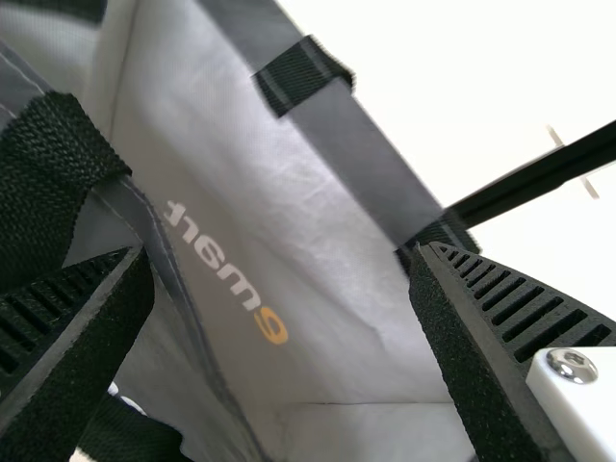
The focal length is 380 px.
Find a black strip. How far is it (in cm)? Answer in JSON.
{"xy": [540, 177], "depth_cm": 44.4}
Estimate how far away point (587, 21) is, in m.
0.371
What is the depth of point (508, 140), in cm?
45.8
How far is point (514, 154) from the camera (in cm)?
45.8
